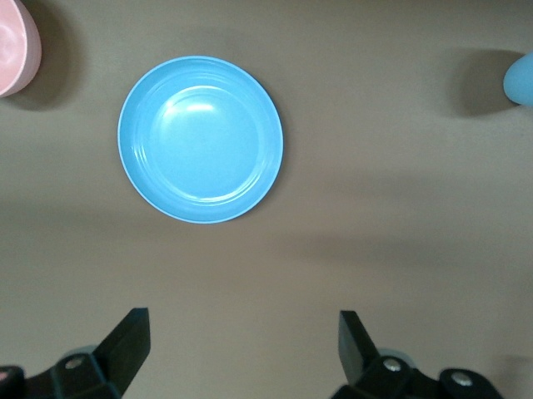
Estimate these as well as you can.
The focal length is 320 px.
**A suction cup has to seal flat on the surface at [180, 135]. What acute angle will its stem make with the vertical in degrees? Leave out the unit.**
2

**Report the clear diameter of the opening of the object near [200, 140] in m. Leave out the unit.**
0.19

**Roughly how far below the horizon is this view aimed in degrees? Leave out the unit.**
76

